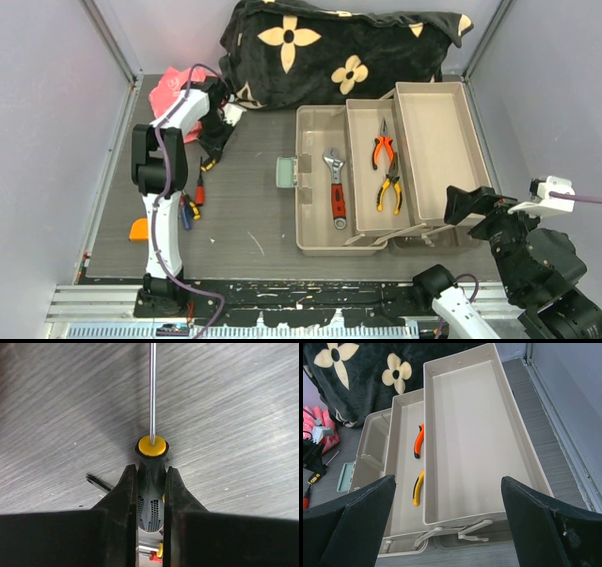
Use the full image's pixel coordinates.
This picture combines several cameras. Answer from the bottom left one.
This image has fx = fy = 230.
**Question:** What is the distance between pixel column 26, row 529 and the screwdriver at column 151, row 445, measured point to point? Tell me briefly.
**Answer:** About 9cm.

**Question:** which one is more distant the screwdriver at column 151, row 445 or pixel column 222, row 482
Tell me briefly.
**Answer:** That would be pixel column 222, row 482.

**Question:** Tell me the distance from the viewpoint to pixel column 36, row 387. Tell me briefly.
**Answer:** It's 11cm away.

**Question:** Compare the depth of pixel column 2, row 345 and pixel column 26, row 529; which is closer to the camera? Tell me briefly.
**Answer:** Pixel column 26, row 529 is nearer.

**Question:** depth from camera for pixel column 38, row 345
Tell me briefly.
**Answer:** It's roughly 9cm from the lens.

